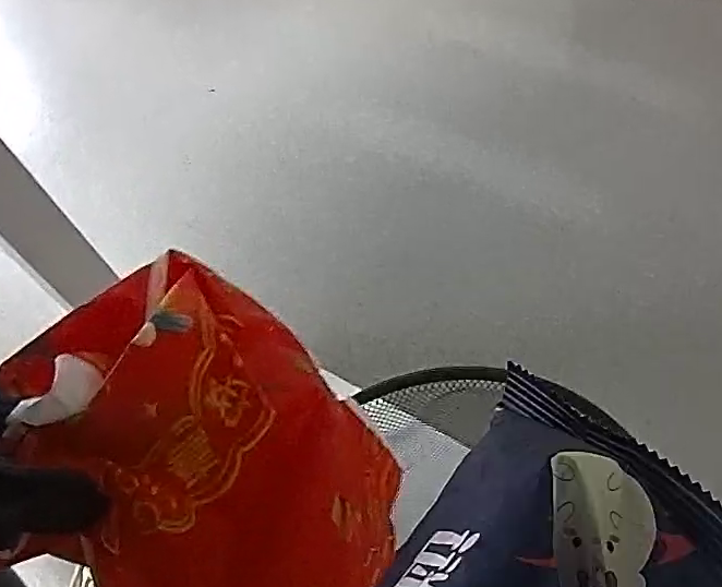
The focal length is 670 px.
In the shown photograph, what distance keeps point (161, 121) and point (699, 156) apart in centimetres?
82.7

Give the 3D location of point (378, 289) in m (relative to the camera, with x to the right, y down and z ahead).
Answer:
(0.021, -0.005, 0.787)

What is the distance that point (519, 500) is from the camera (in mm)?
92

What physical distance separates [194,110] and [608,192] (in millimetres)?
663

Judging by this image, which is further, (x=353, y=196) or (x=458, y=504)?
(x=353, y=196)

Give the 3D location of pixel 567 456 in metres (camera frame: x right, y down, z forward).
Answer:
(0.031, 0.024, 0.096)

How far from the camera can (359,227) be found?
0.849m

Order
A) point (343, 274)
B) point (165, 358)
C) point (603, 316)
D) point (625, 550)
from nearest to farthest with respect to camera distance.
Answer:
point (625, 550), point (165, 358), point (603, 316), point (343, 274)

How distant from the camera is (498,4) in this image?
109.9cm

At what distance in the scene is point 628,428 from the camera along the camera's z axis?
2.073ft

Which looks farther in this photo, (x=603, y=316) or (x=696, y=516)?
(x=603, y=316)

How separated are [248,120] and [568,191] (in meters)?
0.498

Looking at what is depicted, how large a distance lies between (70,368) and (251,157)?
0.850 m

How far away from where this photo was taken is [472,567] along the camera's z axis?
86 millimetres

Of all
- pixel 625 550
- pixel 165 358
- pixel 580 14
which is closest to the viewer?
pixel 625 550

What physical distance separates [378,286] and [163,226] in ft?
1.141

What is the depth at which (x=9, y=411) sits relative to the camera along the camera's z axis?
0.150 meters

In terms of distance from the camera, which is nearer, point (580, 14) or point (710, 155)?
point (710, 155)

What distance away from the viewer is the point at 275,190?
92.2cm

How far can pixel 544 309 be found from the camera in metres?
0.730

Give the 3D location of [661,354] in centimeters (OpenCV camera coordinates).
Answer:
(32.2, 5.2, 67.3)

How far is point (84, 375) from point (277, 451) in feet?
0.197

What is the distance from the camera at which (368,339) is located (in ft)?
2.460
